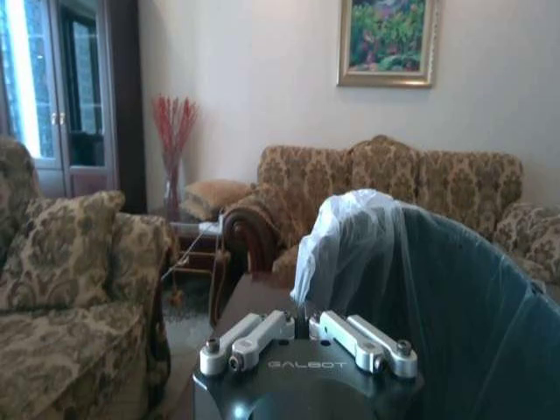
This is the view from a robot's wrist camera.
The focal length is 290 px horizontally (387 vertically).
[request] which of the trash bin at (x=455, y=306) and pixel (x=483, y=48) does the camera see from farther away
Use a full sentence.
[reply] For the trash bin at (x=455, y=306) versus pixel (x=483, y=48), the deeper object is pixel (x=483, y=48).
